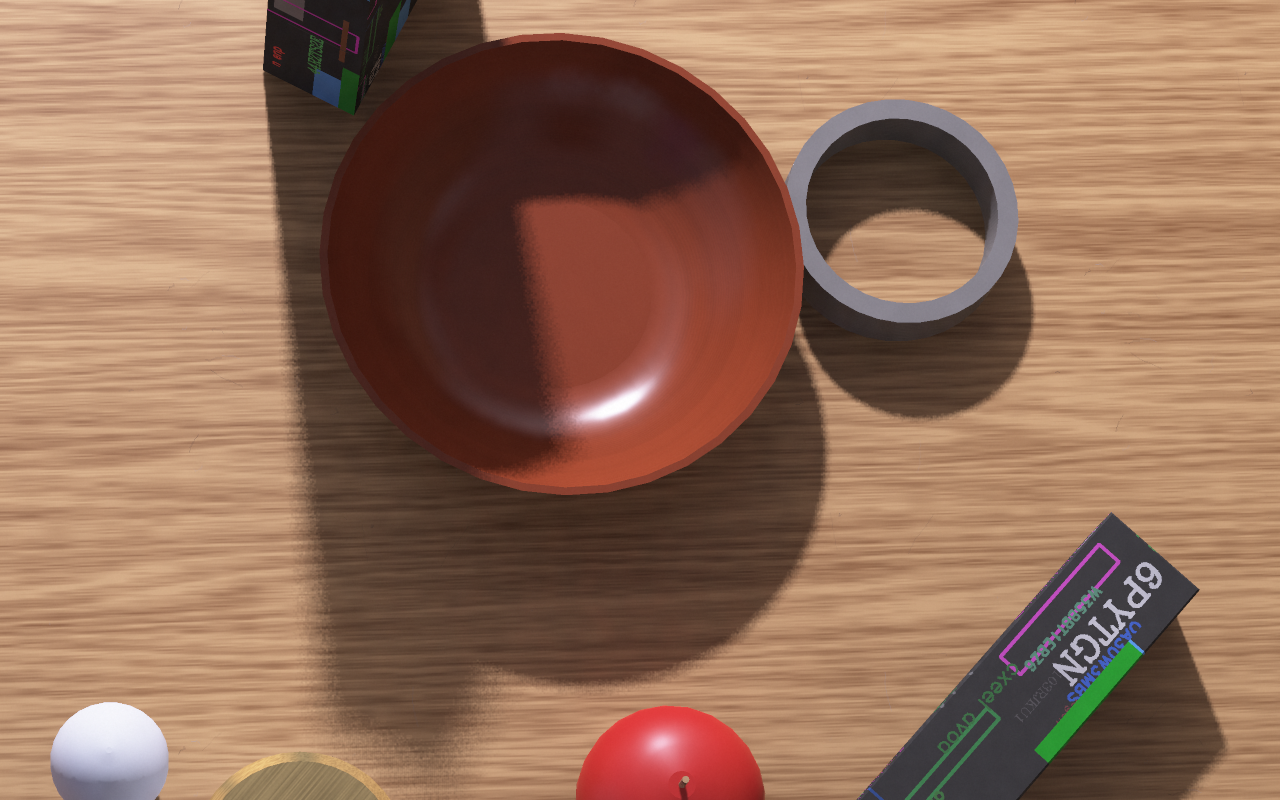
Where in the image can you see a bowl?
[561, 263]

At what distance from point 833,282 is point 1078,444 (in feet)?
0.38

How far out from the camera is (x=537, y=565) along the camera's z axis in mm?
1416

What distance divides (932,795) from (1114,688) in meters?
0.08

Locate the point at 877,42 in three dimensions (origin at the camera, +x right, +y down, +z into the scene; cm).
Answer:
(9.5, -14.3, 149.4)

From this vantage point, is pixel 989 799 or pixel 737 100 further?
pixel 737 100

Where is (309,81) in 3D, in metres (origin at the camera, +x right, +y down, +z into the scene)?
(-0.128, -0.124, 1.446)

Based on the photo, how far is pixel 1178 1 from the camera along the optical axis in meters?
1.52

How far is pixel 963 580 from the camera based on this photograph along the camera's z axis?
4.708 ft

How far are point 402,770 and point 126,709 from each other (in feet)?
0.35

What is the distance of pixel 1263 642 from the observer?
4.734ft

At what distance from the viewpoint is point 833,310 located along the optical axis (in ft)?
4.75

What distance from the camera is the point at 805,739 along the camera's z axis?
4.625 ft

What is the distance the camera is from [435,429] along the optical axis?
1.40m

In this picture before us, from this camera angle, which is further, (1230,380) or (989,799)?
(1230,380)

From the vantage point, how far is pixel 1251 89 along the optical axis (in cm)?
150.9

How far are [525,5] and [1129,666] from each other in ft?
1.16
